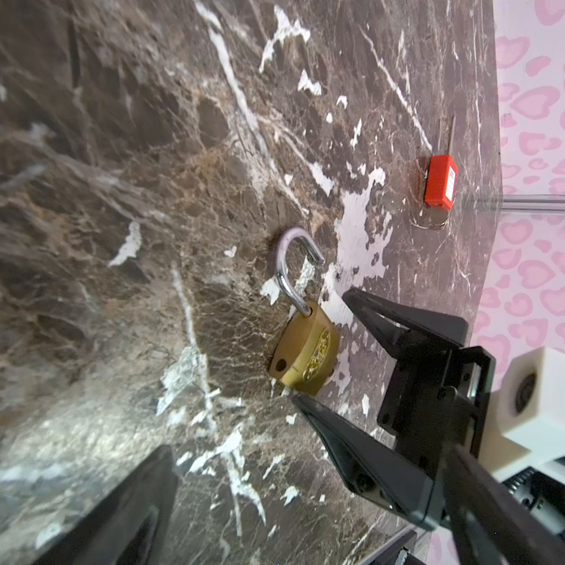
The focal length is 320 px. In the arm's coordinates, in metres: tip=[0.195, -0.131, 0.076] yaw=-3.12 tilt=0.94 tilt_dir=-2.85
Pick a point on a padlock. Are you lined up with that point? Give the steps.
Padlock: at (303, 361)
Going straight down, the gripper lands at: (170, 384)
Gap right in the picture ≈ 0.069 m
Gap up in the picture ≈ -0.012 m (measured parallel to the ground, though from here the point appears above the landing spot)
Picture right, in the arm's axes = (cos(yaw), sin(yaw)) = (cos(-3.12), sin(-3.12)) = (-1.000, -0.022)
Picture up, in the arm's axes = (-sin(yaw), cos(yaw)) = (0.022, -1.000)
Move = gap right × picture right + gap up × picture up = 0.069 × (-1.000, -0.022) + (-0.012) × (0.022, -1.000) = (-0.069, 0.010) m
New position = tip + move = (0.195, -0.131) + (-0.069, 0.010) = (0.126, -0.121) m
Length of the move = √((-0.069)² + 0.010²) = 0.070 m
Lined up (within 0.02 m)? 0.070 ≥ 0.02, so no
